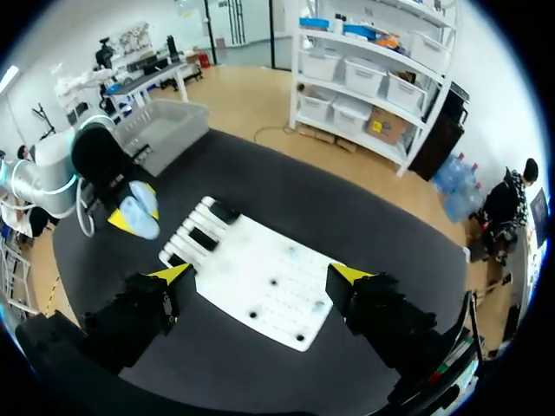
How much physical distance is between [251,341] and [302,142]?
1591 mm

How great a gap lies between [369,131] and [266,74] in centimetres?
222.9

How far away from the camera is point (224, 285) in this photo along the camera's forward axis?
0.263 meters

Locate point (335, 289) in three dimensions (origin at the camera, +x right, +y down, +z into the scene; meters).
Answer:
(0.039, 0.050, 0.092)

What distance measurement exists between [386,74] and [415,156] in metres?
0.846

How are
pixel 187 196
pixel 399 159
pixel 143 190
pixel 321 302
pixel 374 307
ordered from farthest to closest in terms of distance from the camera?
pixel 399 159
pixel 187 196
pixel 321 302
pixel 143 190
pixel 374 307

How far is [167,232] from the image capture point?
0.323 m

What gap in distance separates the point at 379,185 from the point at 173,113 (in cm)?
147.2

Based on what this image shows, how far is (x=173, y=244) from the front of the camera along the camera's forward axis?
29.9 centimetres

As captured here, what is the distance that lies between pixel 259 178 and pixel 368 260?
27.1cm

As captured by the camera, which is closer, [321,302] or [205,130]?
[321,302]

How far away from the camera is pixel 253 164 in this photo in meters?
0.411

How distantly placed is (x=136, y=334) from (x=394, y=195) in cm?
161.3

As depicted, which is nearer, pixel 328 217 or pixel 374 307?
pixel 374 307

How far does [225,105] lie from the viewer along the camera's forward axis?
6.723 ft

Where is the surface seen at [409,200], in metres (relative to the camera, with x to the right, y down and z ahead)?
(1.197, -0.015, 1.196)

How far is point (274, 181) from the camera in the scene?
1.252 ft

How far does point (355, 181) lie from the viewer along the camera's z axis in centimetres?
132.0

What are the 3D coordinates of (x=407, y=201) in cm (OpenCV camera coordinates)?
(116.1, -0.7, 119.5)

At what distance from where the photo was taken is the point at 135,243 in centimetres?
30.7

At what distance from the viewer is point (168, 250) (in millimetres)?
292

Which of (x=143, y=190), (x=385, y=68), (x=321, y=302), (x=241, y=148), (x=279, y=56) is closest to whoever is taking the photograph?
(x=143, y=190)

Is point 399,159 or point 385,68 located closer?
point 385,68
